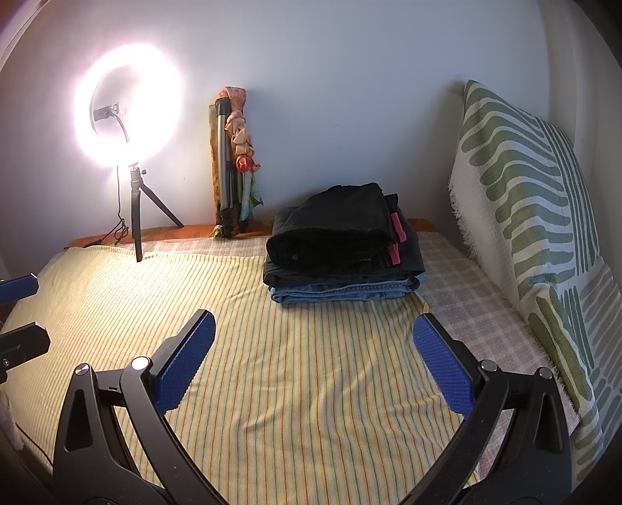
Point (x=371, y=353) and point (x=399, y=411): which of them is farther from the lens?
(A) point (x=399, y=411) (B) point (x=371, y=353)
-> B
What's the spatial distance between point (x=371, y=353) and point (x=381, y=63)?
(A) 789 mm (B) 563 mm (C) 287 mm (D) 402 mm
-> B
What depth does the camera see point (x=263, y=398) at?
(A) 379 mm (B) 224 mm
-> B
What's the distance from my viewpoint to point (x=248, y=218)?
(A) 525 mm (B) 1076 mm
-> A
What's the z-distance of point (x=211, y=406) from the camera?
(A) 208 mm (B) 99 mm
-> A
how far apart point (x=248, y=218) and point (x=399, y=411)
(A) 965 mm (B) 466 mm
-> B
